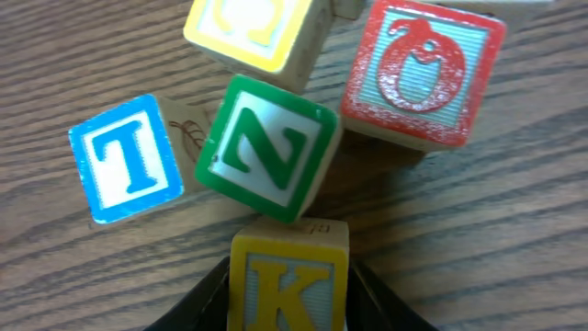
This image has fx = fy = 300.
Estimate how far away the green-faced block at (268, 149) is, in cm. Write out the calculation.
Real span: about 3.1 cm
Edges: (212, 126), (324, 172)
Apparent span = sqrt((324 - 212)^2 + (172 - 126)^2) = 121 px
Distance from the camera = focal length * real span / apparent span = 300 * 3.1 / 121 = 7.7 cm
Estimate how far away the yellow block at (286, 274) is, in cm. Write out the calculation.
Real span: about 3.0 cm
Edges: (230, 274), (346, 274)
Apparent span = 346 - 230 = 116 px
Distance from the camera = focal length * real span / apparent span = 300 * 3.0 / 116 = 7.8 cm
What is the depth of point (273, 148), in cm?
7.4
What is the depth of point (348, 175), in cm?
10.1
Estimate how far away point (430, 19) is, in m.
0.067
